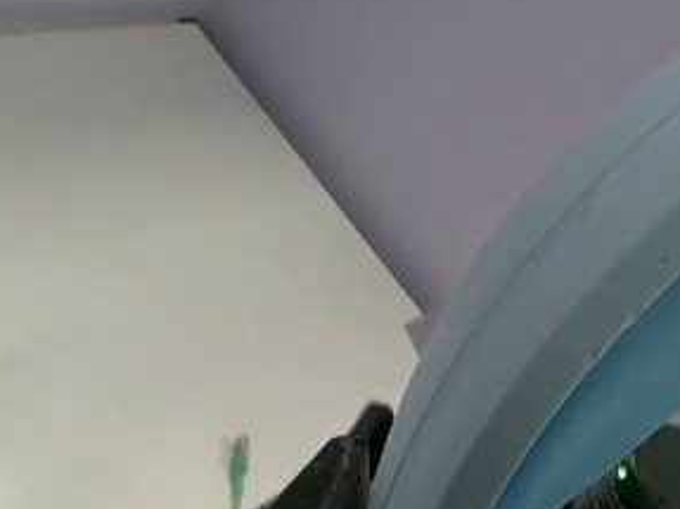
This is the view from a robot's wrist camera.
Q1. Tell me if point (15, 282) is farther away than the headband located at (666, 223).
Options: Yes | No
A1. Yes

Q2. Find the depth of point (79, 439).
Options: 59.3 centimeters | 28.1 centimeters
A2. 59.3 centimeters

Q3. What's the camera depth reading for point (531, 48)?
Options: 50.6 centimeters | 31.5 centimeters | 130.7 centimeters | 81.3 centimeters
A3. 81.3 centimeters

